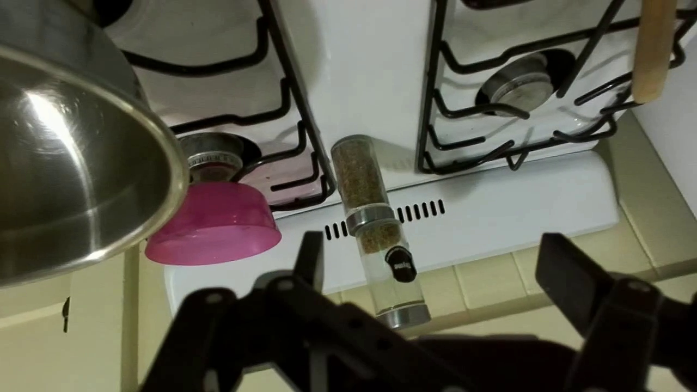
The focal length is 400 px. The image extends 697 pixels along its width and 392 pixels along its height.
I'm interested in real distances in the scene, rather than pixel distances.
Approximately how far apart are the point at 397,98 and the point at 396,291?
17.6 cm

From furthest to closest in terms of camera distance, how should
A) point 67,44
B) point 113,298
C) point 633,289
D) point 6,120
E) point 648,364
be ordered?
point 113,298
point 6,120
point 67,44
point 633,289
point 648,364

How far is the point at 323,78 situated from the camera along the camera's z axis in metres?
0.332

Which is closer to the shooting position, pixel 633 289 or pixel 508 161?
pixel 633 289

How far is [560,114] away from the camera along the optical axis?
44.6 cm

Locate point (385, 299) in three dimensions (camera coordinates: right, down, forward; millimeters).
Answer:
(28, 84, 328)

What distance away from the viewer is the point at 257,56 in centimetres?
29.1

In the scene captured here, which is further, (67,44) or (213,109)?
(213,109)

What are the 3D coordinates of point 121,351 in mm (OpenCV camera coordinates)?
(-324, 217, 565)

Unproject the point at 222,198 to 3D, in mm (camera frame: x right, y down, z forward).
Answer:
(-113, 1, 353)

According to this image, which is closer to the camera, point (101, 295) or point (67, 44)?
point (67, 44)

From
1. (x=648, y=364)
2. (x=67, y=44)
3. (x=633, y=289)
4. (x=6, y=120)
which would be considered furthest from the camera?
(x=6, y=120)

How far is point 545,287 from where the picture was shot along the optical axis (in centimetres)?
15.1

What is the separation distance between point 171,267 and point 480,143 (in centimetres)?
43.1

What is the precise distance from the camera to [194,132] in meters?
0.359

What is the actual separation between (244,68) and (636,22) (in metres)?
0.328

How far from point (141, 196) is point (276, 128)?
0.573 feet

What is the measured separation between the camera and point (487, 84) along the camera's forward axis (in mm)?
372

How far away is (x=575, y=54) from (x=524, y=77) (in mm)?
47

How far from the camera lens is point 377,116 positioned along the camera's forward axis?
393mm

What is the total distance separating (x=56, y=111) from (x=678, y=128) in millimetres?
663

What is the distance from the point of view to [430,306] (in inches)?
21.40

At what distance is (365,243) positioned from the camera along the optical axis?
1.150ft
